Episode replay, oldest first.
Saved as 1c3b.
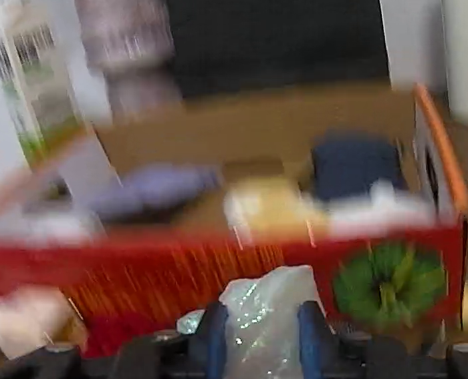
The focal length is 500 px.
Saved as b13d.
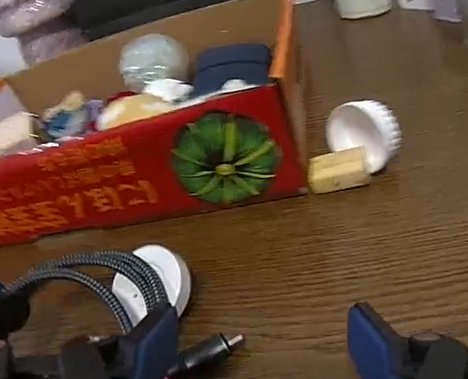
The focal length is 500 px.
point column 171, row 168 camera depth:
10.5in
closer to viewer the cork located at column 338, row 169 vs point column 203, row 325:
point column 203, row 325
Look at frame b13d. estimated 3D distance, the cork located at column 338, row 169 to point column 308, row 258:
2.2in
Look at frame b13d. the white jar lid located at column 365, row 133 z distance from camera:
10.5in
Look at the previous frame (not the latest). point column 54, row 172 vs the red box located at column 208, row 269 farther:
point column 54, row 172
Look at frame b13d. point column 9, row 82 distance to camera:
19.6in
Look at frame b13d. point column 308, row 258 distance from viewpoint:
9.2in
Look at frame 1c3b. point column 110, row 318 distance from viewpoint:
11.2in
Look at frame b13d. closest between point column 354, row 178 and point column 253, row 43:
point column 354, row 178
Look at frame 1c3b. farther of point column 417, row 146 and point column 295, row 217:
point column 417, row 146
